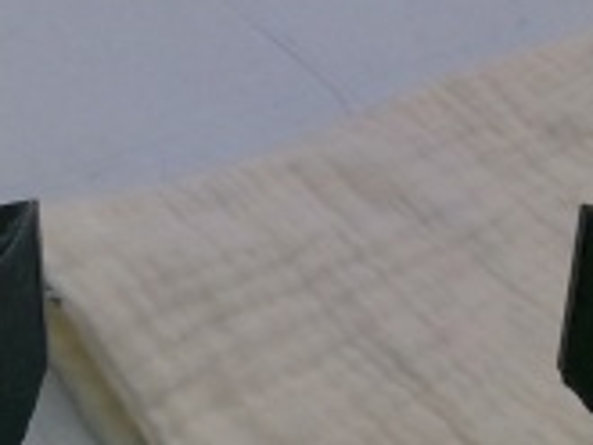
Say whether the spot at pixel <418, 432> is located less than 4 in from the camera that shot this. No.
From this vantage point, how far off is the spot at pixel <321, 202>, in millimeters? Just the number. 204
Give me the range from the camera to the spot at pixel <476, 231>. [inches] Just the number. 9
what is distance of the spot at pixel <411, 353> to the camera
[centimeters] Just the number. 18
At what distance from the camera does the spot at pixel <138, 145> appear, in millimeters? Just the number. 220
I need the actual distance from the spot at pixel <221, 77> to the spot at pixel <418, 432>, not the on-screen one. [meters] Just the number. 0.14
